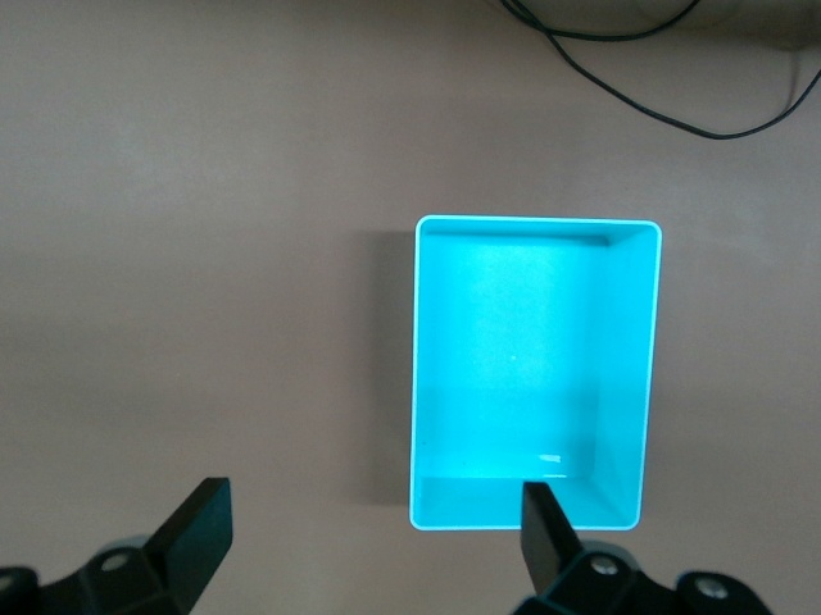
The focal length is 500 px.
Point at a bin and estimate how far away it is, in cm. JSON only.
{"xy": [644, 370], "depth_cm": 49.2}
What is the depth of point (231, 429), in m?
0.596
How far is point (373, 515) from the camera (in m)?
0.614
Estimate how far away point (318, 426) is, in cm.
59.9
